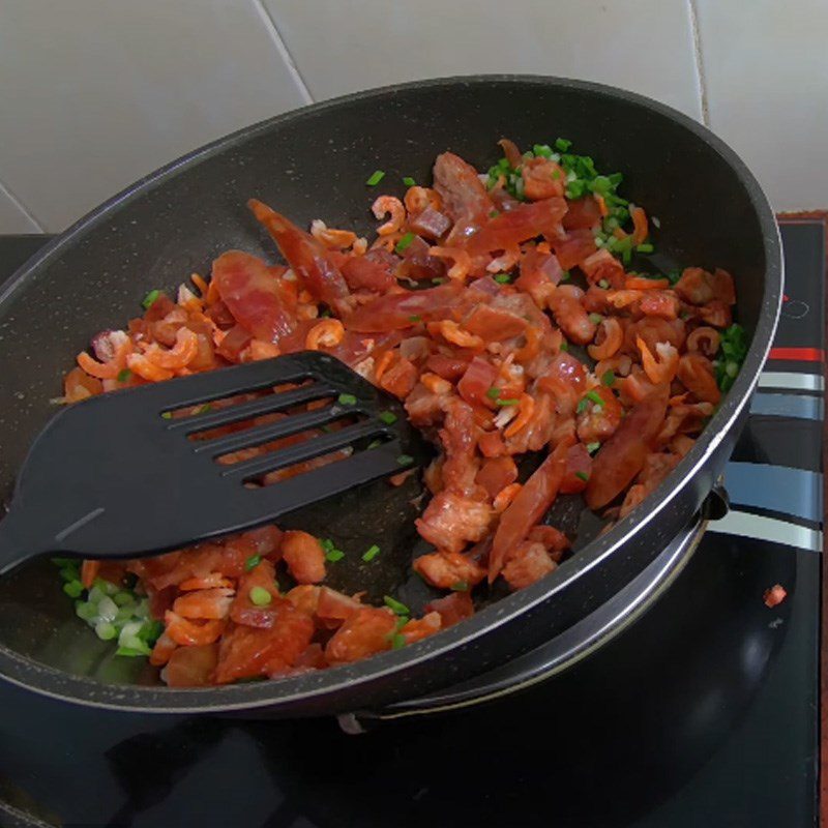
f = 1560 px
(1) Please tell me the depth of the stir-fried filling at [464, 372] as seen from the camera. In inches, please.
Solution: about 19.4 in
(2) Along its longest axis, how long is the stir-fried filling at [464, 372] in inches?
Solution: about 9.1 in
